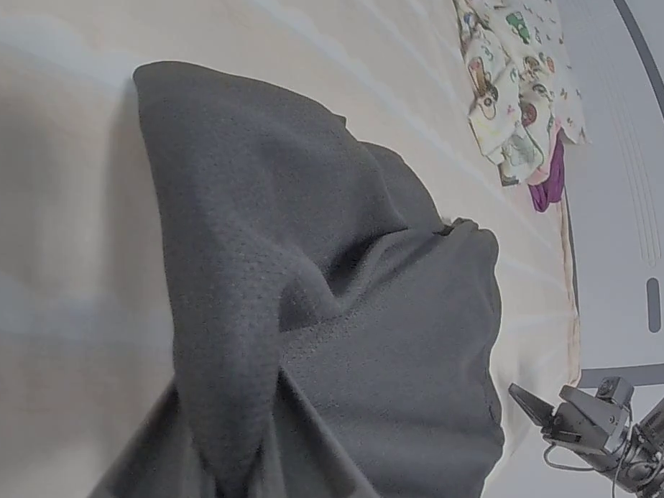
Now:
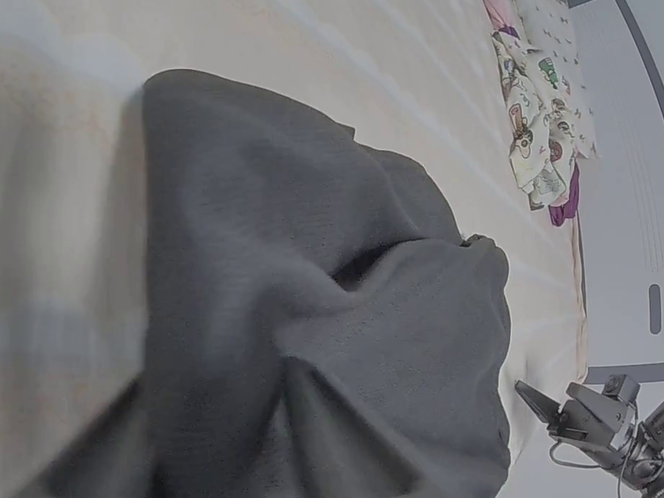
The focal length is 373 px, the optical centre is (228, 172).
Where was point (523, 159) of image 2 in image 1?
[487, 120]
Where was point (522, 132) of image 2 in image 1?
[485, 89]
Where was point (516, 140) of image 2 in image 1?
[477, 98]
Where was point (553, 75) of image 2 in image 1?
[524, 30]
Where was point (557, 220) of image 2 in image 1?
[540, 204]
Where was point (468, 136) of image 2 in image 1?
[389, 70]
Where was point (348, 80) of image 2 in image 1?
out of view
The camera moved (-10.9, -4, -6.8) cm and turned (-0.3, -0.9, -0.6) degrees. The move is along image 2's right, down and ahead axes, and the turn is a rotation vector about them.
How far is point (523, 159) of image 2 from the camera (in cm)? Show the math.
Match in image 1: (487, 120)
Lens distortion: too large to triangulate
Depth ≈ 43.9 cm
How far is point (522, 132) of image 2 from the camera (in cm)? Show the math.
Match in image 1: (485, 89)
Lens distortion: too large to triangulate
Depth ≈ 46.0 cm
